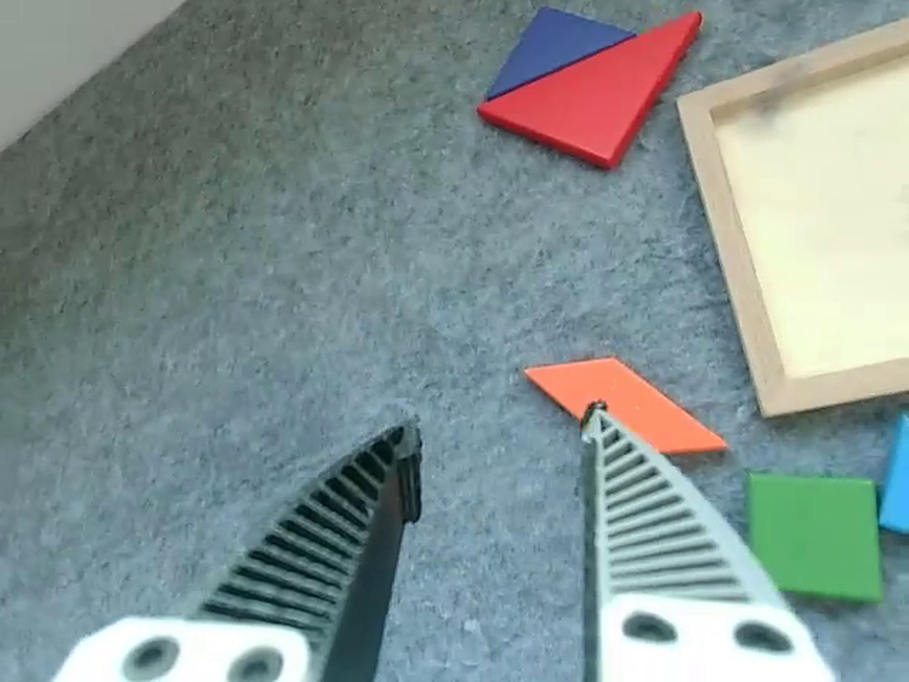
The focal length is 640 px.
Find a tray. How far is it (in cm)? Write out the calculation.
Pixel: (725, 243)
Edges: (791, 59), (881, 395)
Size in pixels = sqrt((881 - 791)^2 + (395 - 59)^2) = 348 px
True size: about 12.1 cm
Distance from the camera = focal length * true size / size in pixels = 640 * 12.1 / 348 = 22.3 cm
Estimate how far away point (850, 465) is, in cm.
20.5
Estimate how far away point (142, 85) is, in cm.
38.7
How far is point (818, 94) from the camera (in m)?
0.228
